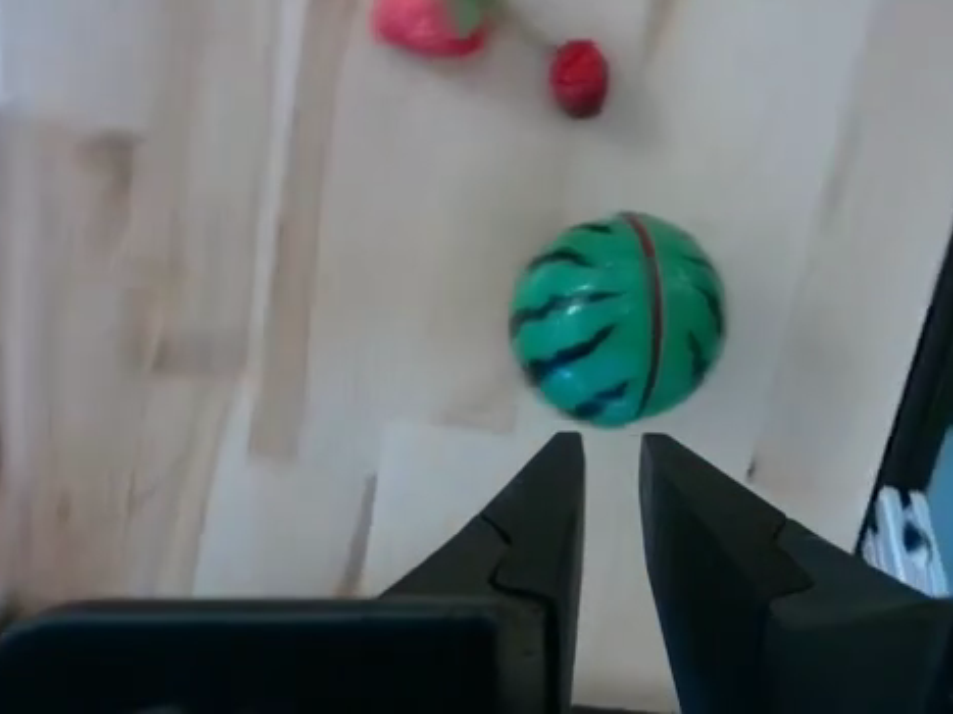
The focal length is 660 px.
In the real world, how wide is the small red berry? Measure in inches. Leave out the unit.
0.7

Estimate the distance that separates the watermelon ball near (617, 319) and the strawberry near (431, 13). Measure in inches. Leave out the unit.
3.7

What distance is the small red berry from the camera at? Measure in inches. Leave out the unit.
7.5

